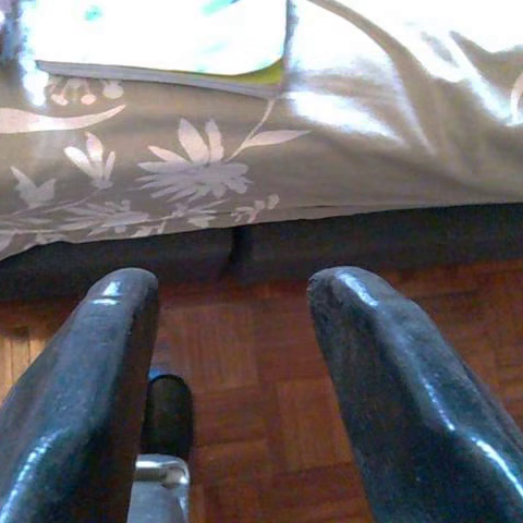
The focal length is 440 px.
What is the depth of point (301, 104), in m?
0.296
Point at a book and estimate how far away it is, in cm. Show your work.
Pixel: (163, 37)
Opposite edges: (33, 47), (284, 47)
Span in the image = 284 - 33 = 251 px
Real span ≈ 15.0 cm
Distance = focal length × real span / span in the image = 440 × 15.0 / 251 = 26.3 cm
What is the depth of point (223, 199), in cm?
36.8
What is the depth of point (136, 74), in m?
0.264
